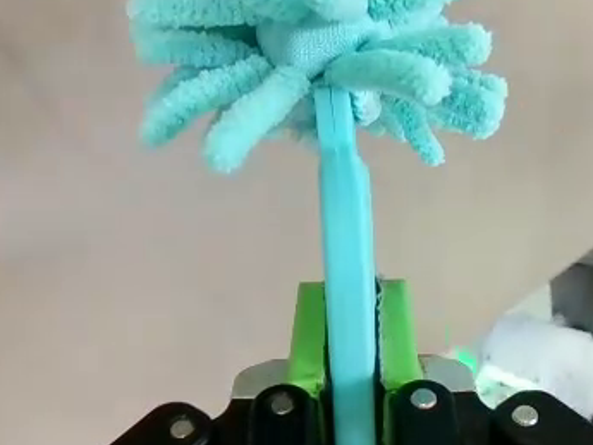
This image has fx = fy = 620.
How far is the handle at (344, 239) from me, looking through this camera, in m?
0.121 meters
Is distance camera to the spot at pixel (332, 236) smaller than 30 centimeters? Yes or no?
yes
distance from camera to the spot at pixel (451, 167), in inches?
21.2 inches
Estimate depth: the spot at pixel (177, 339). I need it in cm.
38.9 centimeters
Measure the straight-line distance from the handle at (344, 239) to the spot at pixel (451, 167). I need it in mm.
439 millimeters
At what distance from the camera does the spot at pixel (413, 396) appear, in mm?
108 millimeters
